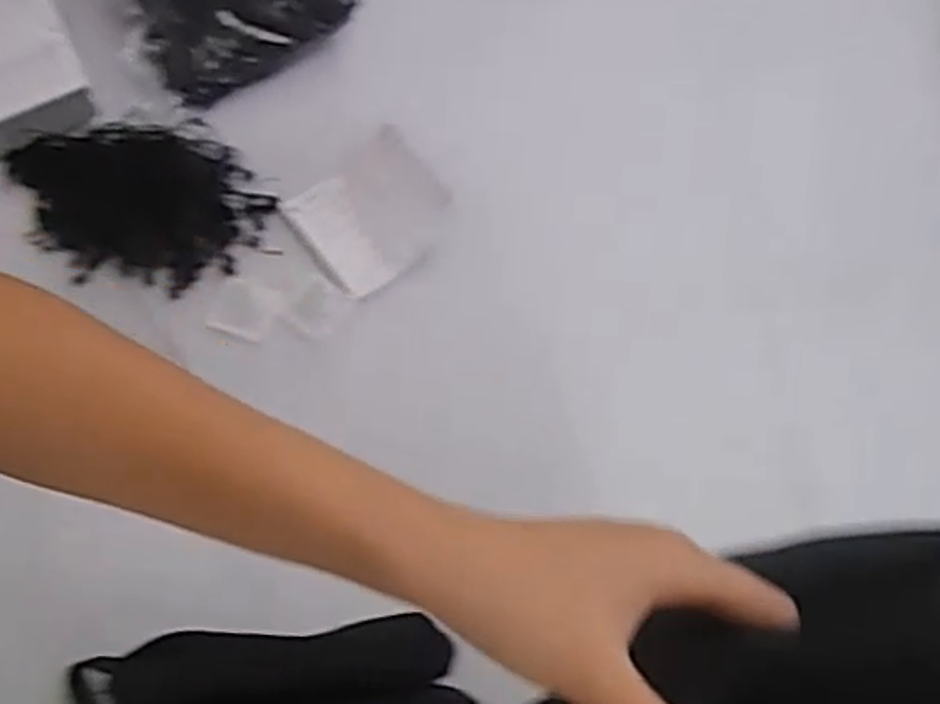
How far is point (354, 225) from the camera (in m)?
0.686
